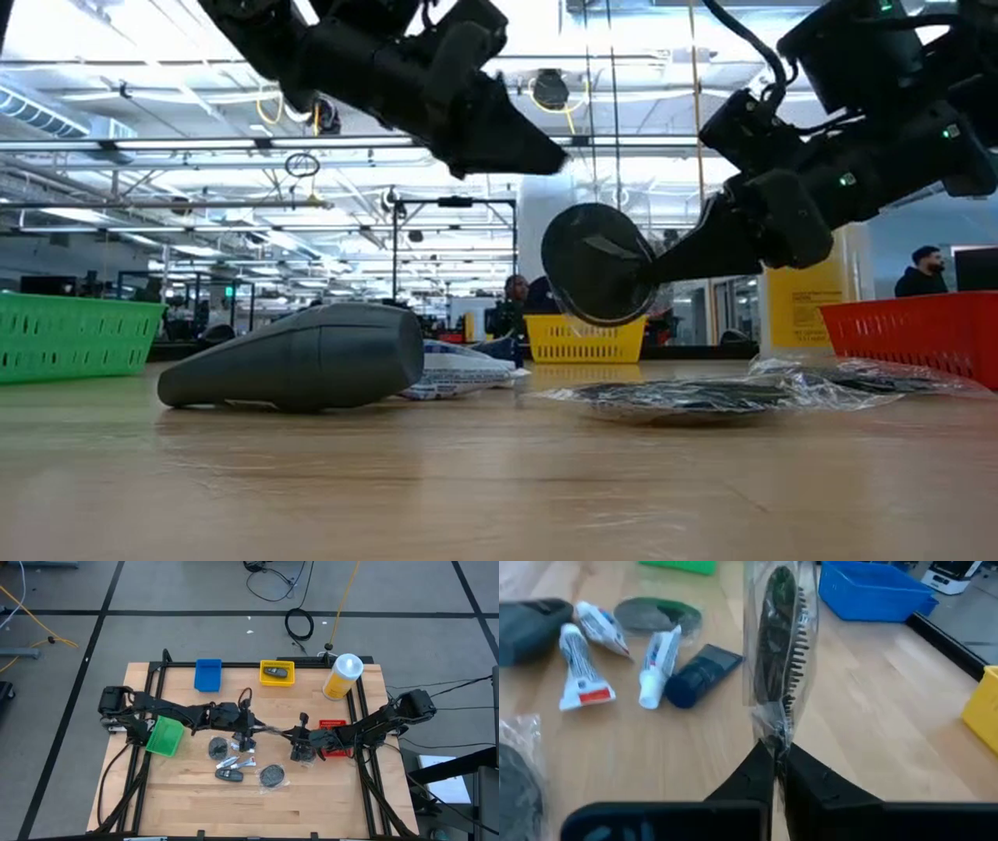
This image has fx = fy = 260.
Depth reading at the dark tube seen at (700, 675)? Around 8.5 inches.
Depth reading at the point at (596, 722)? Around 7.5 inches.
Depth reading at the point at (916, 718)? Around 10.3 inches.
